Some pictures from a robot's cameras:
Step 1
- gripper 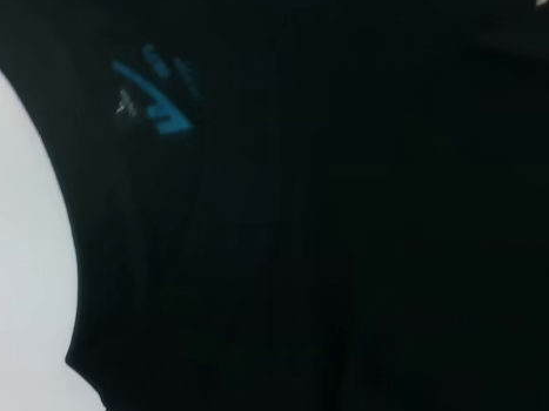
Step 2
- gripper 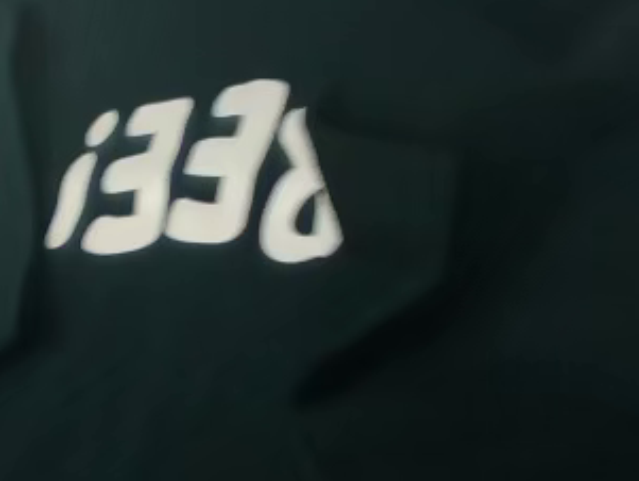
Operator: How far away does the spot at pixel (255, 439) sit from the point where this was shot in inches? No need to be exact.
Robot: 13
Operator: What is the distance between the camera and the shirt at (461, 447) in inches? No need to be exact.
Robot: 12
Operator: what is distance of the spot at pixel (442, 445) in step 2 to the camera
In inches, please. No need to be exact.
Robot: 12
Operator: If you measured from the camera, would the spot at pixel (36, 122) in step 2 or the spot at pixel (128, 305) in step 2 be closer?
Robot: spot at pixel (128, 305) in step 2
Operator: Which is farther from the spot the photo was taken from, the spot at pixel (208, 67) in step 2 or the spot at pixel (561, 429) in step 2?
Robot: spot at pixel (208, 67) in step 2
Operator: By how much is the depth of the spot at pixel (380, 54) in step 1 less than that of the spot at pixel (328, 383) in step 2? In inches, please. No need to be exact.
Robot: 2
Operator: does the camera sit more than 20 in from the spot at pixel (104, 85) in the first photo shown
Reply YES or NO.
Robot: NO
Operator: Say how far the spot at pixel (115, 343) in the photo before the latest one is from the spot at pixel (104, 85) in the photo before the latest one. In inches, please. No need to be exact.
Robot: 4
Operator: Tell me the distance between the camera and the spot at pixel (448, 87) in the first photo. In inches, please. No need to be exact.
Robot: 11
